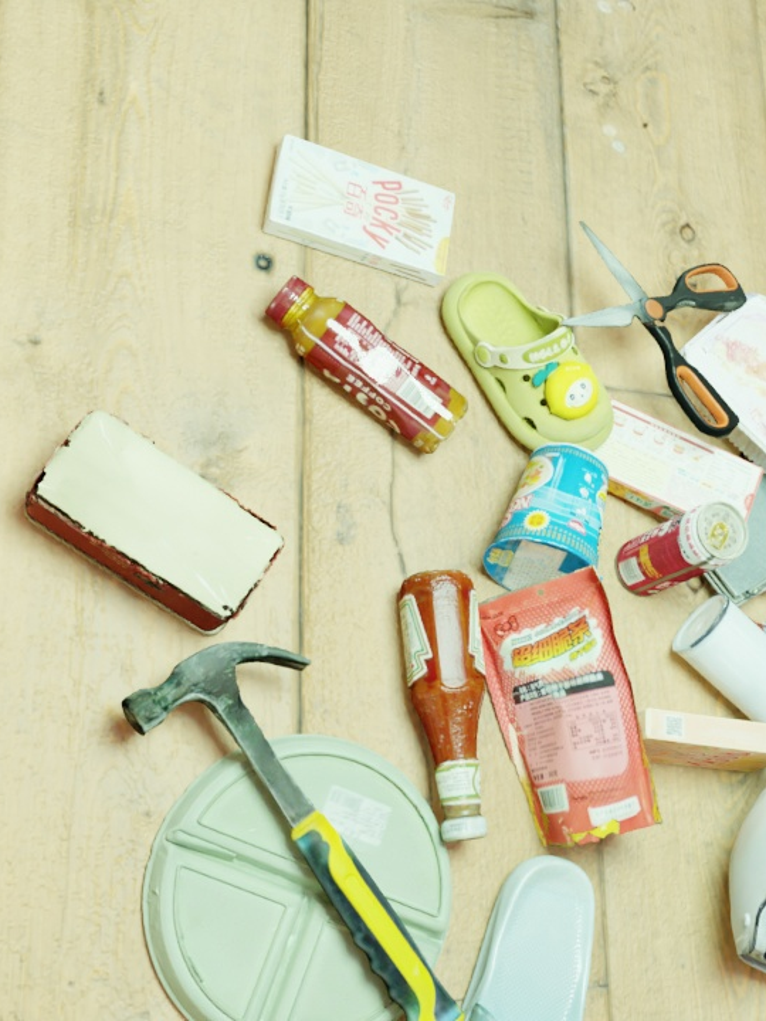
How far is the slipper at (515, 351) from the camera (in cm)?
110.8
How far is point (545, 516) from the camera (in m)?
1.031
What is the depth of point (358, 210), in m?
1.093
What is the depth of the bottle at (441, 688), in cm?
100.3
